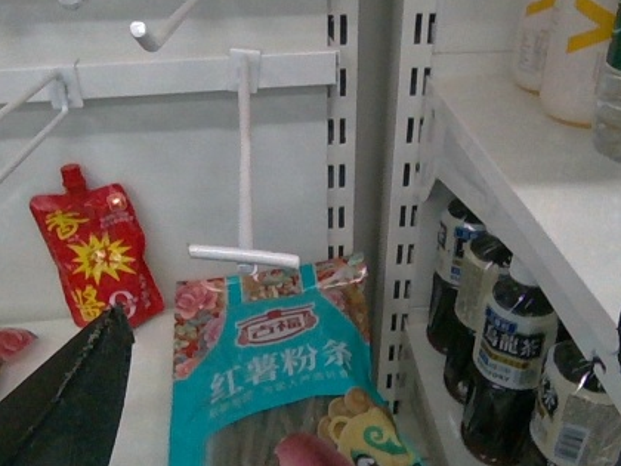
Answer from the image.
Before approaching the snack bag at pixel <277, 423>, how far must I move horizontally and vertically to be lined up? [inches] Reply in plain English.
The gripper is lined up with the snack bag at pixel <277, 423> once it moves 1.5 inches left and 11.9 inches down.
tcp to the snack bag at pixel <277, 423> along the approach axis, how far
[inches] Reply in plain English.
In the gripper's forward direction, the gap from the tips to the snack bag at pixel <277, 423> measures 8.8 inches.
